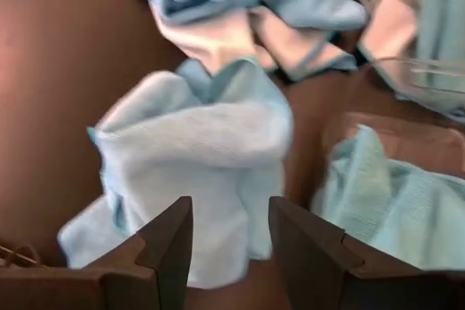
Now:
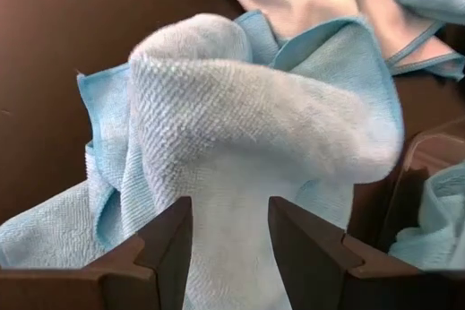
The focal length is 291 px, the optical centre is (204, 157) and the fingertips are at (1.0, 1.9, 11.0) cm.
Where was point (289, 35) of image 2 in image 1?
[215, 72]
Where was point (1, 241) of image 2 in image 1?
[63, 239]
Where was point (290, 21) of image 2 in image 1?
[214, 63]
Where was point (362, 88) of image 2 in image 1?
[266, 99]
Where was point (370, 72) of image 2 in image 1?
[267, 88]
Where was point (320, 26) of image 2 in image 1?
[228, 65]
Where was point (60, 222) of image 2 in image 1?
[95, 222]
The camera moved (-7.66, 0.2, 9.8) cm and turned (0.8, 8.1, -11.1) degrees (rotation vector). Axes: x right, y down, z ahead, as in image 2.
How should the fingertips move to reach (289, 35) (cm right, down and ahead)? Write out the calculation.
Match in image 1: (215, 72)
Lens distortion: small
With the camera's turn undone = (215, 72) rotated by (-0.8, -8.1, 11.1) degrees = (190, 76)
Disparity in x = 190 - 289 = -99 px
Pixels from centre = 190 - 204 = -14 px
Depth = (focal length * move right - pixels from centre * move ahead) / disparity = (291 * (-7.66) - (-14) * 9.8) / (-99) = (-2229.06 - (-137.2)) / (-99) = -2091.86 / (-99) = 21.1 cm
Right of the camera ~ 6.2 cm
Down from the camera ~ -9.0 cm
From the fingertips = (right, down, depth) - fingertips = (6.2, -9.0, 21.1) - (1.0, 1.9, 11.0) = (5.2, -10.9, 10.1) cm
Between the fingers? no
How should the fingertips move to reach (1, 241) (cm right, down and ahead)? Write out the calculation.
Match in image 1: (63, 239)
Lens distortion: small
With the camera's turn undone = (63, 239) rotated by (-0.8, -8.1, 11.1) degrees = (-8, 215)
Disparity in y = 215 - 241 = -26 px
Pixels from centre = 215 - 157 = 58 px
Depth = (focal length * move down - pixels from centre * move ahead) / disparity = (291 * 0.2 - 58 * 9.8) / (-26) = (58.2 - 568.4) / (-26) = -510.2 / (-26) = 19.6 cm
Right of the camera ~ -13.9 cm
Down from the camera ~ 5.7 cm
From the fingertips = (right, down, depth) - fingertips = (-13.9, 5.7, 19.6) - (1.0, 1.9, 11.0) = (-14.9, 3.8, 8.6) cm
Between the fingers? no
